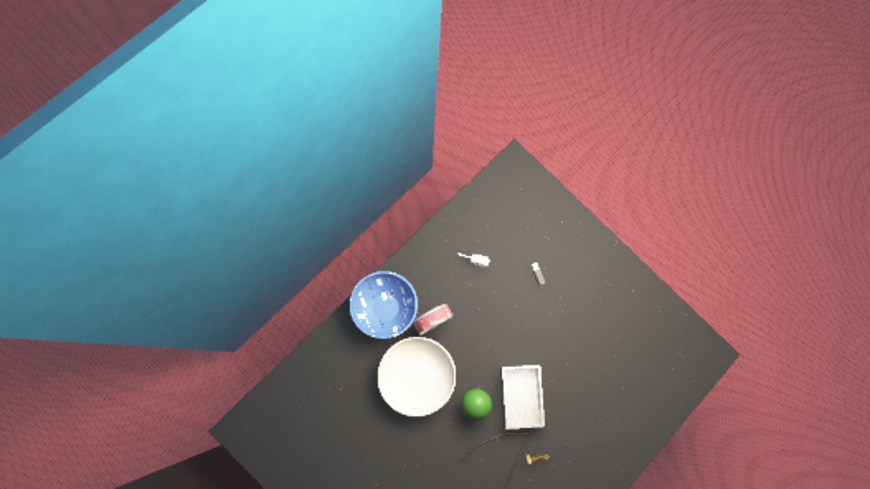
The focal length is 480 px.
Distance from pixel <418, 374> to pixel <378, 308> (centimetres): 17.4
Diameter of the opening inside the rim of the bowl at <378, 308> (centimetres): 13.7
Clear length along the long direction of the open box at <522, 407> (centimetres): 12.4
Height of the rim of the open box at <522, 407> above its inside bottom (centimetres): 2.8
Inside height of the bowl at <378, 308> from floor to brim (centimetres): 5.1
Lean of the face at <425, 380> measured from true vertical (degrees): 89
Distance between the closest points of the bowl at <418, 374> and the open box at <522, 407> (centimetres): 10.5
